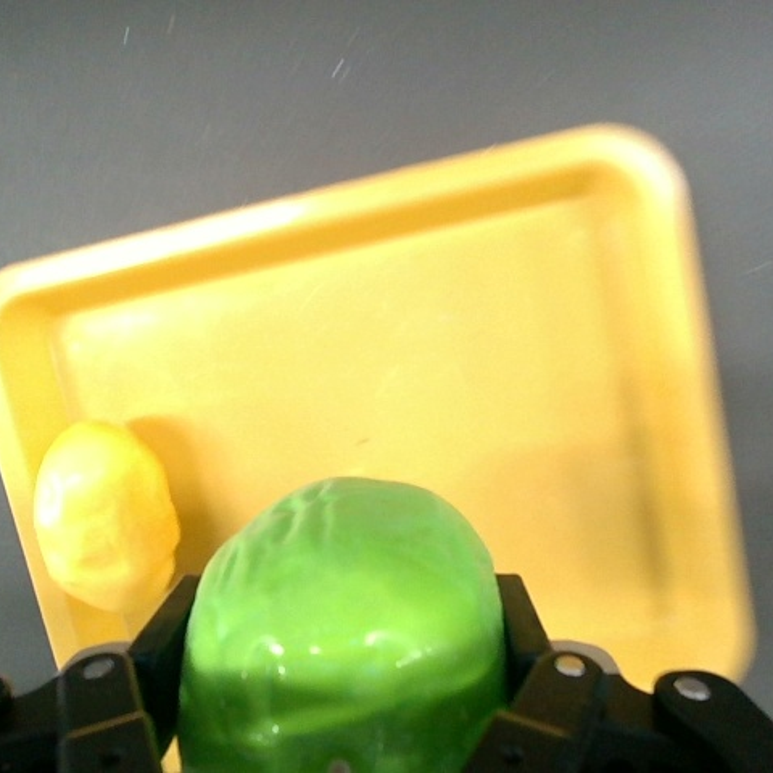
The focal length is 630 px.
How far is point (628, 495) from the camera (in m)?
0.30
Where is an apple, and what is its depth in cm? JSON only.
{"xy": [337, 628], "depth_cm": 11.7}
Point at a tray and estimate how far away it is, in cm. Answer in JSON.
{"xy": [343, 226], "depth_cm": 28.4}
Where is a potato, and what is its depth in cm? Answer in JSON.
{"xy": [105, 516], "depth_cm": 26.5}
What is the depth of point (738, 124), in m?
0.28
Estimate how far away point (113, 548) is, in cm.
26.7
